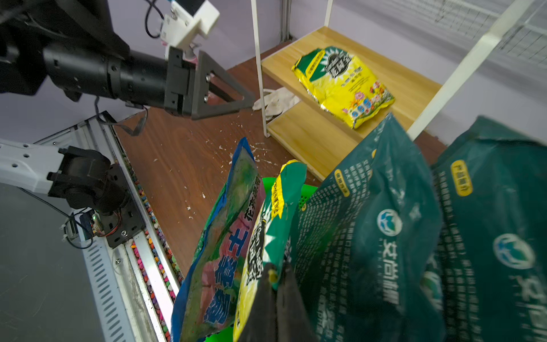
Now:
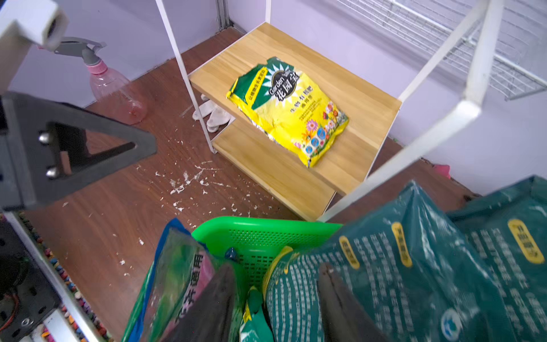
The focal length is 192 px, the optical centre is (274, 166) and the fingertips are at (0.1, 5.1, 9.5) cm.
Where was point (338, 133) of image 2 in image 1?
[382, 107]
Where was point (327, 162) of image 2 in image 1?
[368, 129]
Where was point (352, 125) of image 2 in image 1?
[397, 105]
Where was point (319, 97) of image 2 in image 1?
[367, 75]
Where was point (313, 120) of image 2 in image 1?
[360, 92]
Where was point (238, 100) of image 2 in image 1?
[299, 73]
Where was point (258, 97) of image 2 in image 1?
[315, 72]
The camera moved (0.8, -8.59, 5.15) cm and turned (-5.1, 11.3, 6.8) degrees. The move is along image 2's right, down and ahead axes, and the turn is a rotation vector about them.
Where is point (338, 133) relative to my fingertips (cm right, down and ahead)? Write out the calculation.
Same point in image 1: (382, 107)
Lens distortion: small
With the camera's turn undone = (382, 107) rotated by (5.1, -11.3, -6.8) degrees = (331, 84)
Shift in y = 84 - 133 = -49 px
Pixels from centre = 84 - 166 = -82 px
Depth = (focal length * move down - pixels from centre * move ahead) / shift = (192 * (-8.59) - (-82) * 5.15) / (-49) = (-1649.28 - (-422.3)) / (-49) = -1226.98 / (-49) = 25.0 cm
Right of the camera: about 8.3 cm
Down from the camera: about -4.0 cm
Offset = (right, down, depth) - fingertips = (8.3, -4.0, 25.0) - (0.1, 5.1, 9.5) = (8.2, -9.1, 15.5) cm
Is that point where the fingertips would close? no
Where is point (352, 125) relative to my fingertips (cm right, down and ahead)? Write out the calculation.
Same point in image 1: (397, 105)
Lens distortion: small
With the camera's turn undone = (397, 105) rotated by (5.1, -11.3, -6.8) degrees = (344, 81)
Shift in y = 81 - 125 = -44 px
Pixels from centre = 81 - 166 = -85 px
Depth = (focal length * move down - pixels from centre * move ahead) / shift = (192 * (-8.59) - (-85) * 5.15) / (-44) = (-1649.28 - (-437.75)) / (-44) = -1211.53 / (-44) = 27.5 cm
Right of the camera: about 11.1 cm
Down from the camera: about -5.4 cm
Offset = (right, down, depth) - fingertips = (11.1, -5.4, 27.5) - (0.1, 5.1, 9.5) = (11.0, -10.5, 18.0) cm
Is that point where the fingertips would close? no
